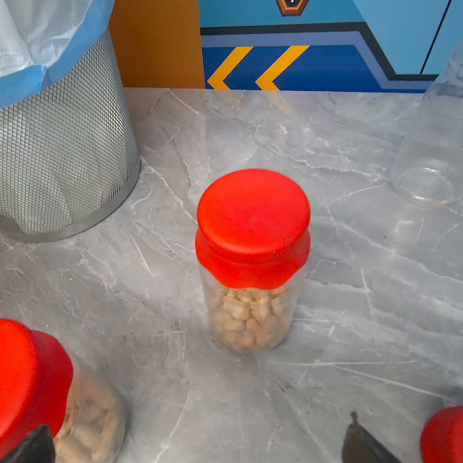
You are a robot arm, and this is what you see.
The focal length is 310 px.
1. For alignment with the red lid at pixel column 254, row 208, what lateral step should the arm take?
Right by 3.1 cm.
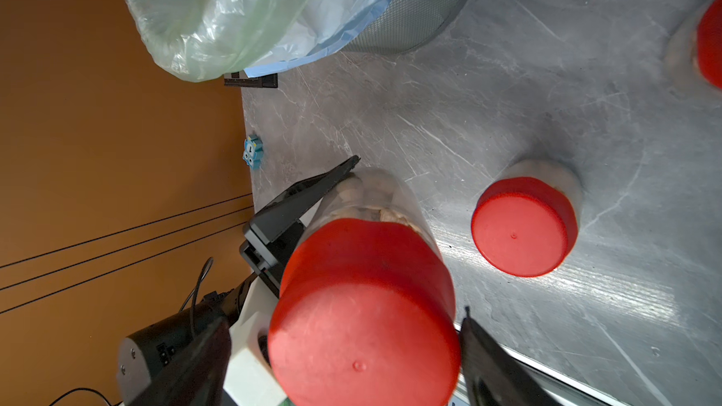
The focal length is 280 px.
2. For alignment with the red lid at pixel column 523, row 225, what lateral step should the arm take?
Right by 13.3 cm.
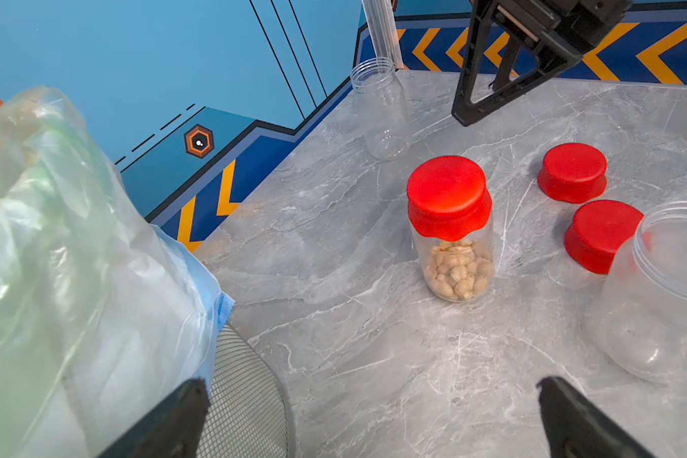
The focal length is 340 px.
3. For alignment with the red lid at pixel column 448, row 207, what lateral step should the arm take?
Right by 5.6 cm.
